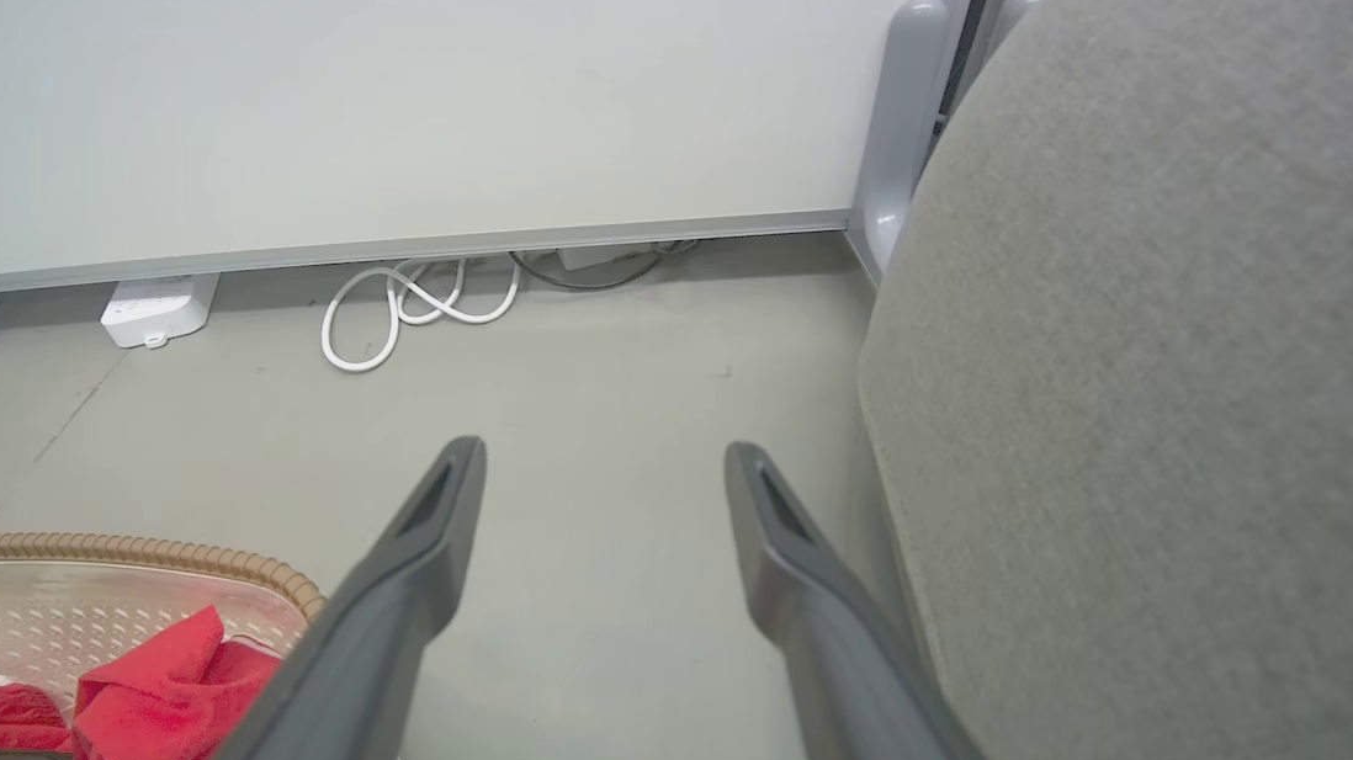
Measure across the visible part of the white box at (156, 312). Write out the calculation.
True span ≈ 10.6 cm
Edge pixels: (100, 318), (210, 308)
Apparent span = sqrt((210 - 100)^2 + (318 - 308)^2) = 110 px
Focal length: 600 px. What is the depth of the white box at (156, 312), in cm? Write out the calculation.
Distance = focal length * true span / apparent span = 600 * 10.6 / 110 = 57.8 cm
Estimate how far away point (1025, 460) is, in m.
0.175
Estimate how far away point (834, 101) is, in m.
0.465
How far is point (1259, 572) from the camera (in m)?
0.103
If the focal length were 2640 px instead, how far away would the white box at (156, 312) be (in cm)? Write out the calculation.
Distance = focal length * true span / apparent span = 2640 * 10.6 / 110 = 254.4 cm
